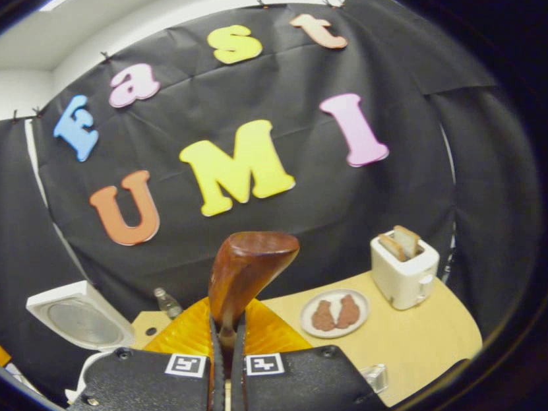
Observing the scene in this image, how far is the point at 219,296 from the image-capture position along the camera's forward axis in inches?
3.61

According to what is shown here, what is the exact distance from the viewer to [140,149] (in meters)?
0.679

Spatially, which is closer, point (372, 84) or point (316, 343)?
point (316, 343)

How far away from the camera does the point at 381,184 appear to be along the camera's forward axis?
0.738m

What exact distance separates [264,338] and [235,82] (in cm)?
86.6

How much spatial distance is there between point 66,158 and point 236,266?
40.91 inches

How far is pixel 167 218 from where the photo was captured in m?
0.726

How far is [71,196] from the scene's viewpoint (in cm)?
59.8

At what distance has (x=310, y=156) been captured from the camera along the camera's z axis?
728 mm

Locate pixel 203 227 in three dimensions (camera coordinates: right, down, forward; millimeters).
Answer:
(-258, 94, 745)

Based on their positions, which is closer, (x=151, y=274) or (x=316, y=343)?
(x=316, y=343)

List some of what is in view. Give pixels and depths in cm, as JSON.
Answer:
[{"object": "cooker lid", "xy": [80, 318], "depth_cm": 37.0}, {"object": "spoon", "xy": [250, 268], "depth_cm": 8.1}, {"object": "small bottle", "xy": [168, 301], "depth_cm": 52.1}]

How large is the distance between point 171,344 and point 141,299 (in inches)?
38.23

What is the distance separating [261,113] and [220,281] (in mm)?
750

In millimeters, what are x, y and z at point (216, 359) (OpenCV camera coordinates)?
(-19, 73, 64)

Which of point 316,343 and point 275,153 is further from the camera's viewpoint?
point 275,153

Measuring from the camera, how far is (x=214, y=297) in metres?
0.095

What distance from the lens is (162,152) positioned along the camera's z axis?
27.34 inches
